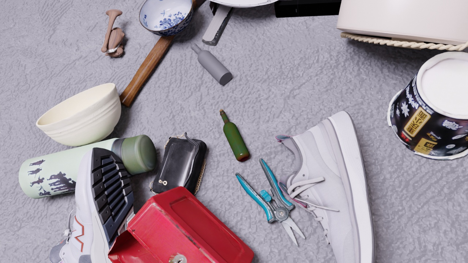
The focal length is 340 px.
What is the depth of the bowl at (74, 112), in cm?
62.2
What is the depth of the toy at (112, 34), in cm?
72.4
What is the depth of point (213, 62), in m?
0.643
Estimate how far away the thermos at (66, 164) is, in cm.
59.2
